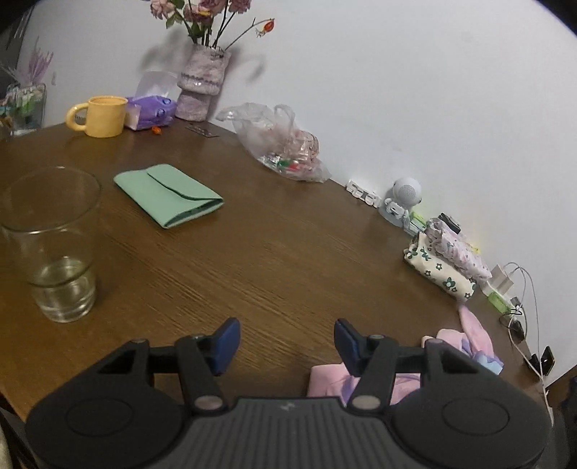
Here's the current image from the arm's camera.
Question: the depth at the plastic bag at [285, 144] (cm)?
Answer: The depth of the plastic bag at [285, 144] is 57.3 cm.

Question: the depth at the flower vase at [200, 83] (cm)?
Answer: The distance from the camera to the flower vase at [200, 83] is 60.8 cm.

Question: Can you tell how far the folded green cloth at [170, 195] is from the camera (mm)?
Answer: In this image, the depth of the folded green cloth at [170, 195] is roughly 329 mm.

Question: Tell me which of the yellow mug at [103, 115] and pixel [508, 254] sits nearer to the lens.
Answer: Comparing the yellow mug at [103, 115] with pixel [508, 254], the nearer to the camera is the yellow mug at [103, 115].

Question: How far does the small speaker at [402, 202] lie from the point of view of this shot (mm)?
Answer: Looking through the camera, the small speaker at [402, 202] is about 656 mm away.

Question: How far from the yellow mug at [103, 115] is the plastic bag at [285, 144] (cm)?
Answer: Measured point to point, the plastic bag at [285, 144] and the yellow mug at [103, 115] are 41.7 cm apart.

